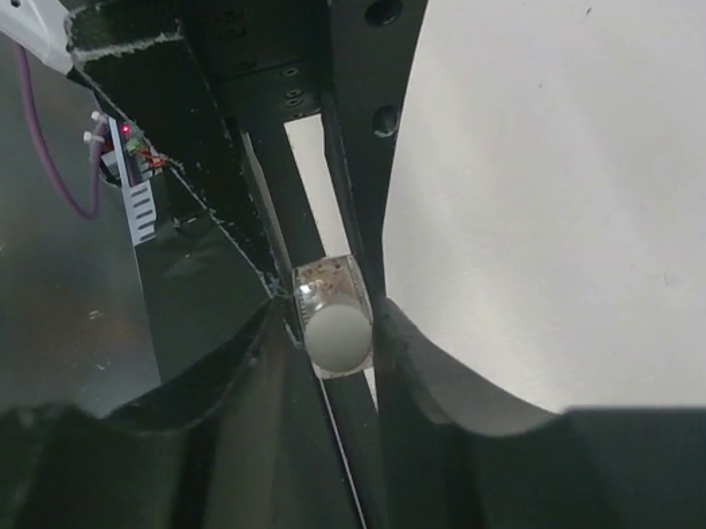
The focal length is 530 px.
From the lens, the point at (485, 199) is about 41.3 centimetres away.
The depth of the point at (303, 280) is 15.7 centimetres.
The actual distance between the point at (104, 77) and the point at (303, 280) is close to 7.9 centimetres.
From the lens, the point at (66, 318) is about 46.9 centimetres away.
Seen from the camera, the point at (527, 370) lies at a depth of 38.2 centimetres.
